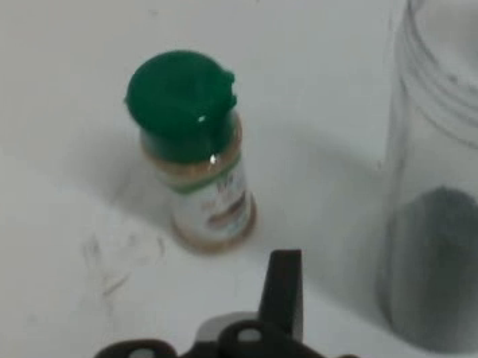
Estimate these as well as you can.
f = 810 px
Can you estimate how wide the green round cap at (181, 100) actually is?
Close to 1.4 in.
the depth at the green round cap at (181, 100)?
Close to 11.1 in.
